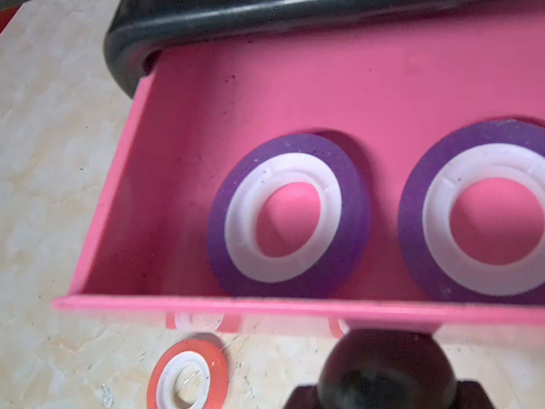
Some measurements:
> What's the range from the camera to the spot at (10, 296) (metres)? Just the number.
0.412
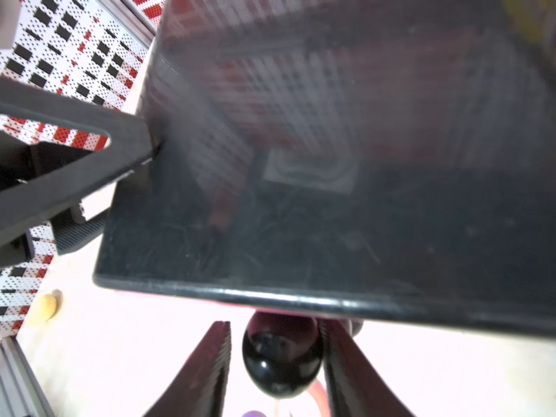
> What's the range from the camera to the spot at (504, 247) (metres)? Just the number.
0.052
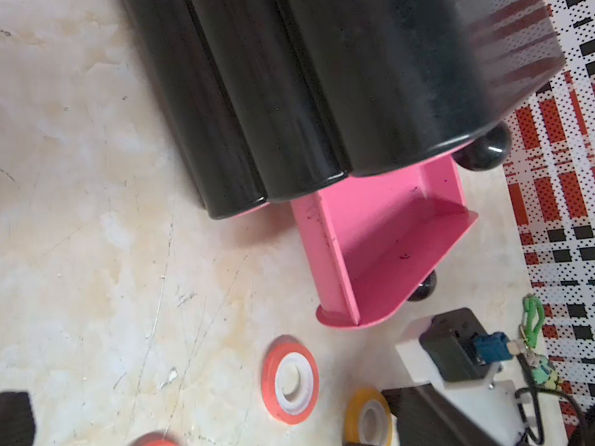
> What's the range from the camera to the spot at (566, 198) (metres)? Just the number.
0.736
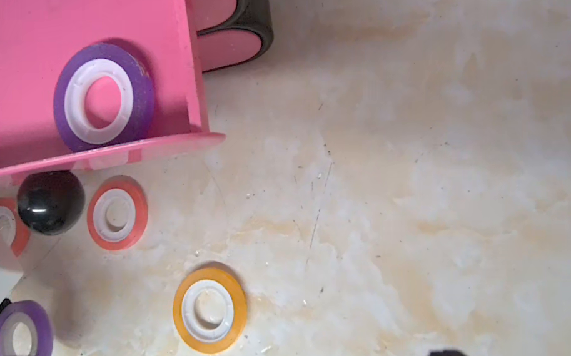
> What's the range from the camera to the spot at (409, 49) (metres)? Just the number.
0.311
